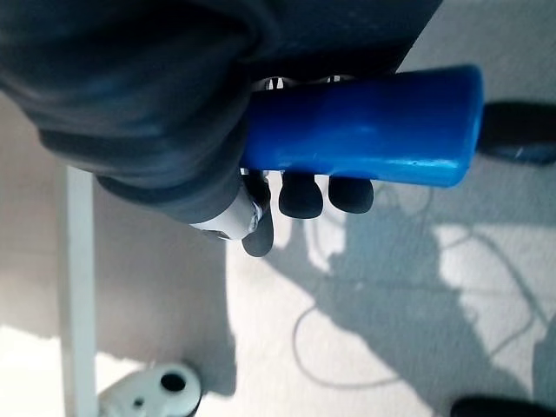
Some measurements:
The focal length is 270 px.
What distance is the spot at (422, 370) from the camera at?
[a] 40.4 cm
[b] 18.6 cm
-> a
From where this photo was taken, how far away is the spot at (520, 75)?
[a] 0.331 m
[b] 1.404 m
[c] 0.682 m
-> a
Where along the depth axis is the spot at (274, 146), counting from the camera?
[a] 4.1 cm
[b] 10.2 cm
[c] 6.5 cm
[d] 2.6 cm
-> b
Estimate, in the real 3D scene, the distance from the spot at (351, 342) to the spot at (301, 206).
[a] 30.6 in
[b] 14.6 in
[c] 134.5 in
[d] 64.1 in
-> b
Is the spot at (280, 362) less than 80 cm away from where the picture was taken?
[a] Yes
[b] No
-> a
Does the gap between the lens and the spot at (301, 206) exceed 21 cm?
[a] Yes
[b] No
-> b
